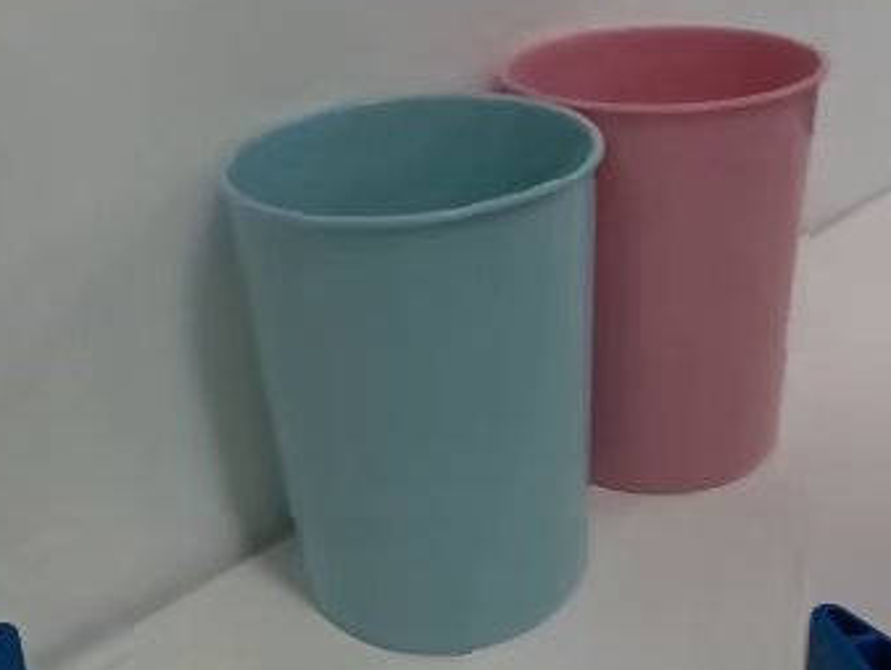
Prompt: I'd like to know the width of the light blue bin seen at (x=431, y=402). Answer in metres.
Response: about 0.147 m

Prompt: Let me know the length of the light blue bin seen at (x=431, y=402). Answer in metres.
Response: about 0.269 m

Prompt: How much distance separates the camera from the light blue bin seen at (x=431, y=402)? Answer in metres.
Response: about 0.422 m

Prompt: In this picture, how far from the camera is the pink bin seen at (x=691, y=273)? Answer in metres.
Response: about 0.512 m

